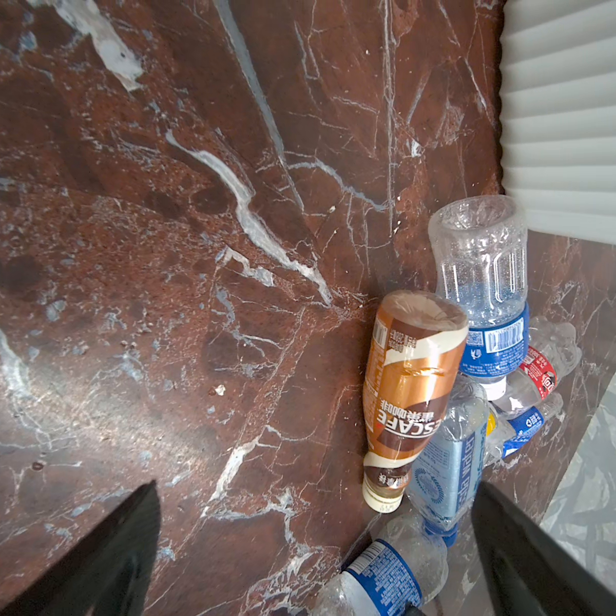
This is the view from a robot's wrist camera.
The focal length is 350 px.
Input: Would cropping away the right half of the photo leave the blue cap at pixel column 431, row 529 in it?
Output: no
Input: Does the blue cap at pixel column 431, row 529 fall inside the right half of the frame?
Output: yes
